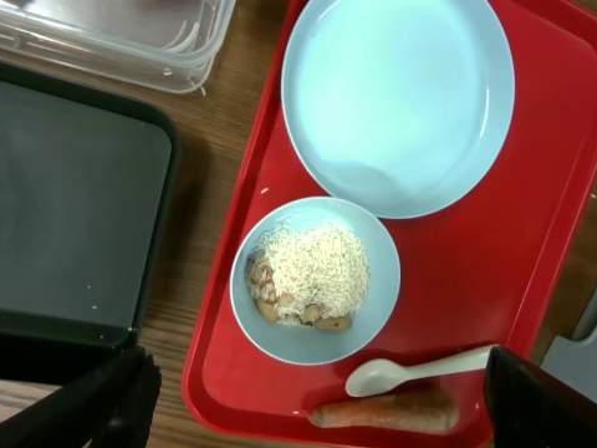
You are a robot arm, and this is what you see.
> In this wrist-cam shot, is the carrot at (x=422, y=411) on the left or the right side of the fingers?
right
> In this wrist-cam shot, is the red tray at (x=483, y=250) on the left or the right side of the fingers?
right
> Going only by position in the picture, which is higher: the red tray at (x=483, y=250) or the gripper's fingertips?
the red tray at (x=483, y=250)
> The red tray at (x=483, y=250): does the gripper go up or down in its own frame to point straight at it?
down
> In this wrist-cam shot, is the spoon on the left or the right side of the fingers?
right
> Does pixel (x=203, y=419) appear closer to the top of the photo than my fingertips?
no
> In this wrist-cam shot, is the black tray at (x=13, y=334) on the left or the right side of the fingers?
left
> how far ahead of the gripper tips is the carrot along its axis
roughly 0.168 meters
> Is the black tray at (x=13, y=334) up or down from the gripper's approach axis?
down
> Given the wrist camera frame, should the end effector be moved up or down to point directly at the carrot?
down
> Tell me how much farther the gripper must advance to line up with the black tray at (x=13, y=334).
roughly 0.143 meters
